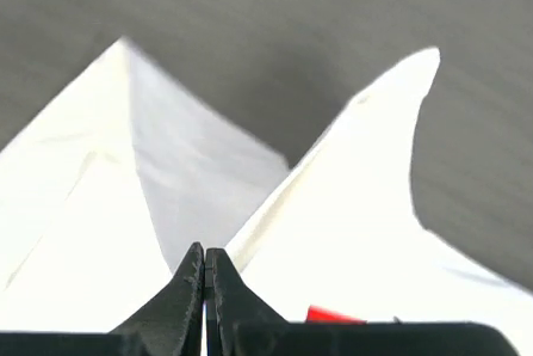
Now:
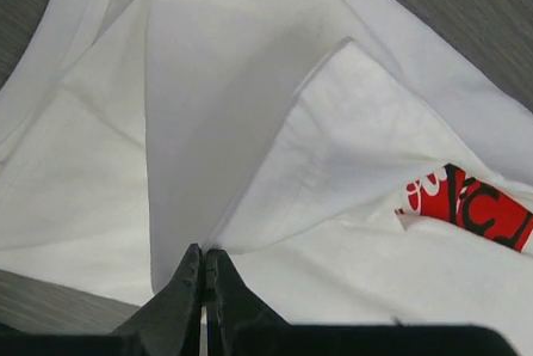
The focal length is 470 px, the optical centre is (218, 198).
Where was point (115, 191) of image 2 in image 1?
out of view
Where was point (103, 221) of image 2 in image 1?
out of view
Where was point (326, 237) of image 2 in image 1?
out of view
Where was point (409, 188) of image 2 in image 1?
out of view
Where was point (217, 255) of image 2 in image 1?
on the gripper
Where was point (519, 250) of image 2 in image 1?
out of view
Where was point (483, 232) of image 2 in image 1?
out of view
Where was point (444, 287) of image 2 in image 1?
out of view
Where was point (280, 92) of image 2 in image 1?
out of view
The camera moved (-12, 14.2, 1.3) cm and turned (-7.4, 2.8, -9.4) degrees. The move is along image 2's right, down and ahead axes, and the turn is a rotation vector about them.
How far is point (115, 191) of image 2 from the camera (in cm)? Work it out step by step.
Same point in image 1: out of view, so can't triangulate
Estimated depth ≈ 29.2 cm
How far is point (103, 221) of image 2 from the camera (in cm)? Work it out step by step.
Same point in image 1: out of view, so can't triangulate
Estimated depth ≈ 29.3 cm
